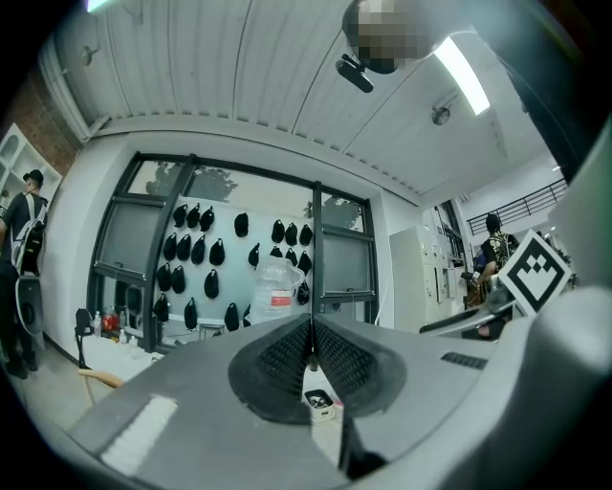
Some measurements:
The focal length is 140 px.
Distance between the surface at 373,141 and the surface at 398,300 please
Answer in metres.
Roughly 2.00 meters.
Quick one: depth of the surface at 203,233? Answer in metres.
1.28 meters from the camera.
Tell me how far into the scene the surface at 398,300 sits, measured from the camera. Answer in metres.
1.51 meters.
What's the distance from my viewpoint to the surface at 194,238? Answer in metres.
Roughly 1.24 meters.
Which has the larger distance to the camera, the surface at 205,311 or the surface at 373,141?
The surface at 373,141 is further.
